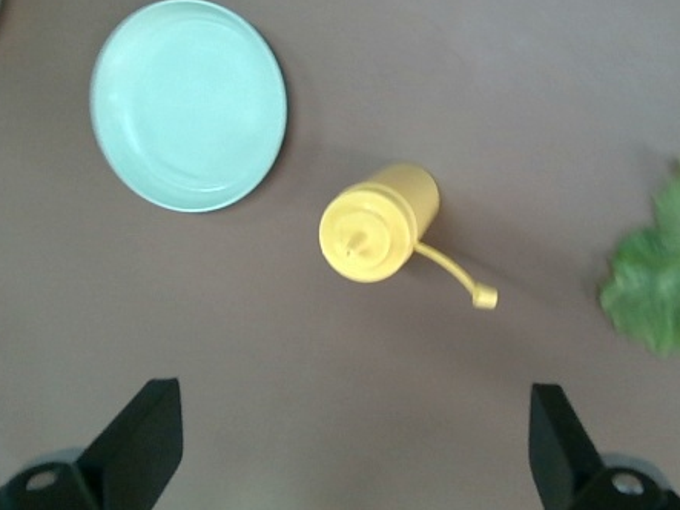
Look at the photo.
Would shoving the green lettuce leaf rightward bring it closer to the middle of the picture?
no

To help a person at the camera spot the green lettuce leaf, should I tell them it's right or left of the yellow squeeze bottle seen at x=372, y=228?
right

